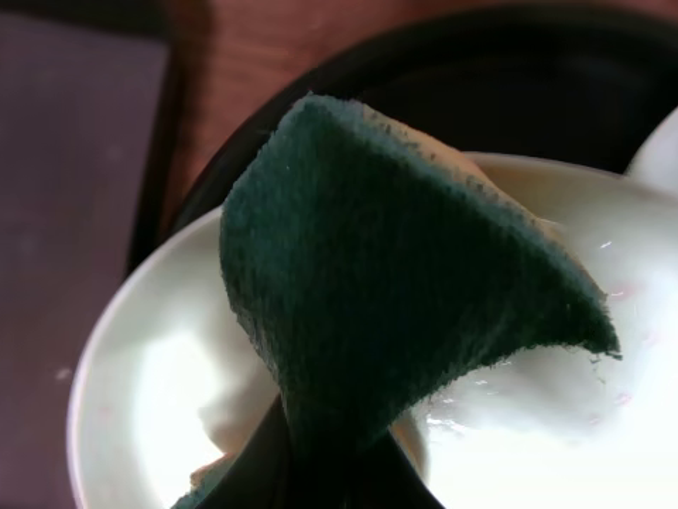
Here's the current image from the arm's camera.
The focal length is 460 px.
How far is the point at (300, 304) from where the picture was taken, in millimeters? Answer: 72 mm
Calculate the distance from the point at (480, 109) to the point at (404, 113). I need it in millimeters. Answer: 36 mm
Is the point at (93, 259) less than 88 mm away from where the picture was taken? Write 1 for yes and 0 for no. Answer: 0
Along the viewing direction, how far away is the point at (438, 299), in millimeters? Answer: 72 mm
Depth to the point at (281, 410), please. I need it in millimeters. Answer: 84 mm
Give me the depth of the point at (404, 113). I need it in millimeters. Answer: 219 mm
